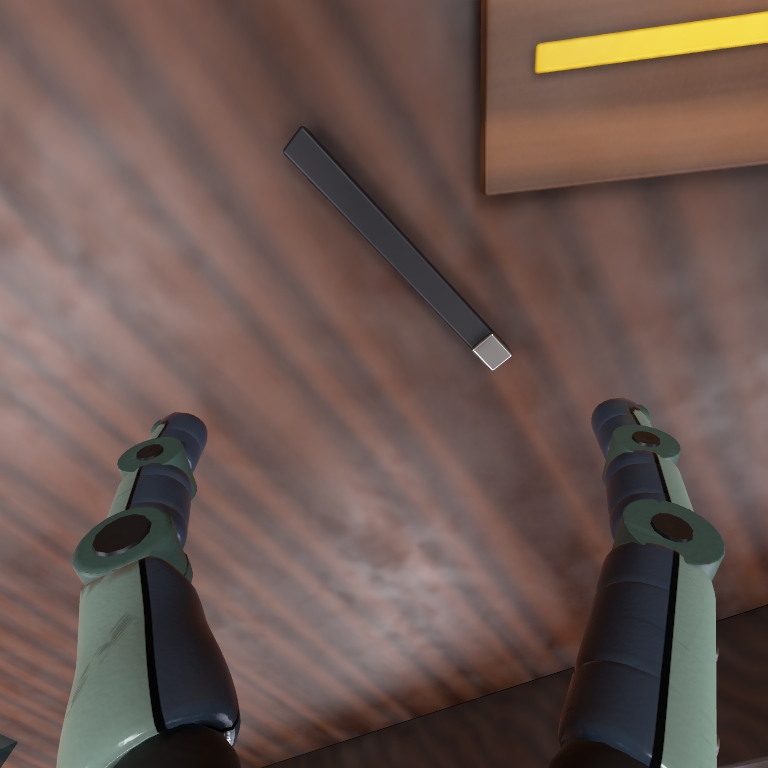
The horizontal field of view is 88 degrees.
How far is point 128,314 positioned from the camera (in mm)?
238

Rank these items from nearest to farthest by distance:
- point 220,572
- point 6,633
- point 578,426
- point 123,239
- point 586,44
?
point 586,44
point 123,239
point 578,426
point 220,572
point 6,633

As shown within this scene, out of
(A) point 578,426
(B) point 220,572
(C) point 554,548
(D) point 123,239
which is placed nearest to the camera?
(D) point 123,239

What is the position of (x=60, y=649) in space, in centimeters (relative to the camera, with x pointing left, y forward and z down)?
(33.2, 40.6, 27.3)

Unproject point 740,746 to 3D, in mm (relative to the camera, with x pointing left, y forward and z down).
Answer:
(-260, 289, 265)

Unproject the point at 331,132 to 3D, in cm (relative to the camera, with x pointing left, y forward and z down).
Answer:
(2.6, 19.2, -12.2)

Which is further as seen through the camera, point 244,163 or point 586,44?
point 244,163

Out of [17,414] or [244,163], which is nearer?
[244,163]

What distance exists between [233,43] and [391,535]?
12.42 inches

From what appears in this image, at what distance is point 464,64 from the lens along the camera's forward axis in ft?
0.586

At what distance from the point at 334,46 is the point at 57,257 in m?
0.187

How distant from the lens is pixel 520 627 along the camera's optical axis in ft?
1.194

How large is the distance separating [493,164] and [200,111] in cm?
14.2

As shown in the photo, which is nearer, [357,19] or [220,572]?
[357,19]

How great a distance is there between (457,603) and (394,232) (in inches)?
12.44

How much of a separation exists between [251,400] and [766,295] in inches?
12.21

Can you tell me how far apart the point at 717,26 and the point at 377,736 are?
2.089 ft

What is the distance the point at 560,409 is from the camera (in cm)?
25.8

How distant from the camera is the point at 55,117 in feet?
0.635

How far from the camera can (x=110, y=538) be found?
5.6 cm

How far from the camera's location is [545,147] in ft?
0.591

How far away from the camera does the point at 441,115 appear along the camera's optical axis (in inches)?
7.39

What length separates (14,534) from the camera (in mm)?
330
